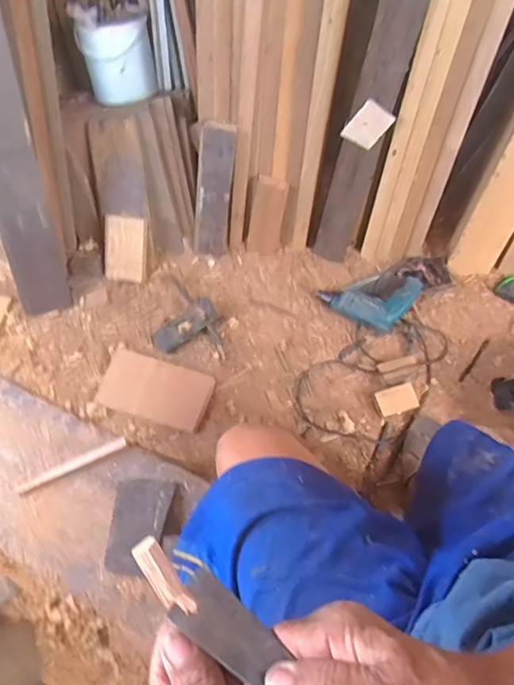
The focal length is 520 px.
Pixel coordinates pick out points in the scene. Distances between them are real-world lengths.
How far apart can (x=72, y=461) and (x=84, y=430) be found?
1.70 inches

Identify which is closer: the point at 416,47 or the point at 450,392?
the point at 416,47

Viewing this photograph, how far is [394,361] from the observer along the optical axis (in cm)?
131.0

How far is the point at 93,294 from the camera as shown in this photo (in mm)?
1400

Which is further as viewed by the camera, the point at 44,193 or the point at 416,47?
the point at 44,193

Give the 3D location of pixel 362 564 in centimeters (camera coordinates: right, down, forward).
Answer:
(9.8, 20.6, 48.8)

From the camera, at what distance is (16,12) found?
1.017 m

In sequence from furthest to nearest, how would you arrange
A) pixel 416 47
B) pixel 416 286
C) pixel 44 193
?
pixel 416 286, pixel 44 193, pixel 416 47

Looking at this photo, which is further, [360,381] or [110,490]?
[360,381]

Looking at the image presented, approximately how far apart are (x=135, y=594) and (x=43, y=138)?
101.2 centimetres

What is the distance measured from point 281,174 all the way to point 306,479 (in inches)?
36.54

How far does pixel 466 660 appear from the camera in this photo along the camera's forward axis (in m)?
0.264

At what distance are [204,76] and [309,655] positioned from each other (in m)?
1.133

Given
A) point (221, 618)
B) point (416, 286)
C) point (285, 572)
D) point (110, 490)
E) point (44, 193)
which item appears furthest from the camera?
point (416, 286)

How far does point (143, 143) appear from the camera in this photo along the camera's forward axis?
1317 mm

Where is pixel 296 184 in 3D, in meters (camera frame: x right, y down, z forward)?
(0.098, -0.393, 1.303)

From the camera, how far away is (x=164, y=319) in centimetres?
139.2

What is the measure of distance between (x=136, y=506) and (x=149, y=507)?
0.057 feet

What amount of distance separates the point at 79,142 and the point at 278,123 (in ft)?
1.717

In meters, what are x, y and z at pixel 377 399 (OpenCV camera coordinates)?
(0.300, 0.143, 1.302)

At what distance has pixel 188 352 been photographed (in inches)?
53.63

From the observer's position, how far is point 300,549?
0.506 meters

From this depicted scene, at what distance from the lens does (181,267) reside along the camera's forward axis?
1.439m
